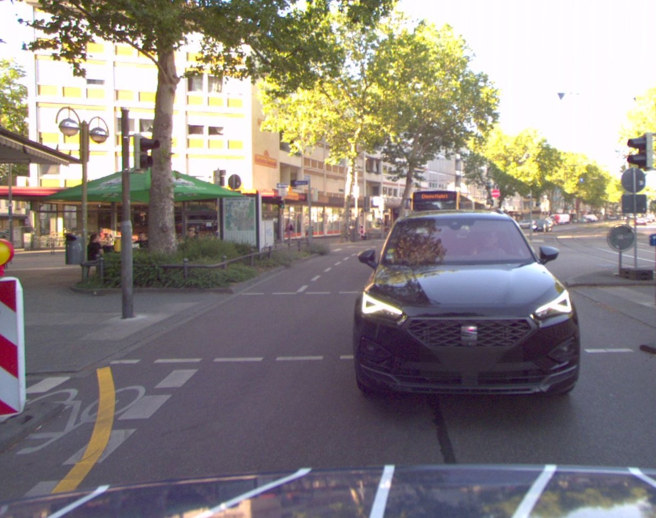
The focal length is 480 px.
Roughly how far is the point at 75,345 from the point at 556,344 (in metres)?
6.45

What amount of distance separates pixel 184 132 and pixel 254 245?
18046 millimetres

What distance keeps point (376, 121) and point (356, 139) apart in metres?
1.92

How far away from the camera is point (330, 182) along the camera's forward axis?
46.7 m

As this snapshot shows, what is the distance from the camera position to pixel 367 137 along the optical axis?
101ft

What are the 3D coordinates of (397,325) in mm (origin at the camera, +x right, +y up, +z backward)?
(533, -486, -3495)

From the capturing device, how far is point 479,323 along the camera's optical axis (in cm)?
337

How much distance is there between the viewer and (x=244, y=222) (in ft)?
55.8

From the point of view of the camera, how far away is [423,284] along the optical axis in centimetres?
427

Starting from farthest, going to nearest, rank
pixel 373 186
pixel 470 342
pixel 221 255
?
pixel 373 186 > pixel 221 255 > pixel 470 342

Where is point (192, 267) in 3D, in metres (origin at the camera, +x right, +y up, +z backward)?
(-2.98, -0.17, -11.48)

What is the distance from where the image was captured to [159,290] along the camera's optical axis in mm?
10931

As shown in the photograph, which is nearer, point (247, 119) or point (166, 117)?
point (166, 117)

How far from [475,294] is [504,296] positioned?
0.79ft

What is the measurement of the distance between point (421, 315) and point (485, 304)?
533 mm

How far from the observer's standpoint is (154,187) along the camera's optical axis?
12539mm

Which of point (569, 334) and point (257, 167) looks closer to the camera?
point (569, 334)

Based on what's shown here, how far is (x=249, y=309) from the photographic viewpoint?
9.31 meters

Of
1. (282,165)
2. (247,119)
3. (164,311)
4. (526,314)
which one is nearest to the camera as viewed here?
(526,314)

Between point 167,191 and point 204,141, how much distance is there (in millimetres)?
21007

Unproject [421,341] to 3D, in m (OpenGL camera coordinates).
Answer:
(0.67, -0.57, -3.29)

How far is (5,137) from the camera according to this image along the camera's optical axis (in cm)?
1224

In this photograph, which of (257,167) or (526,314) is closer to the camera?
(526,314)
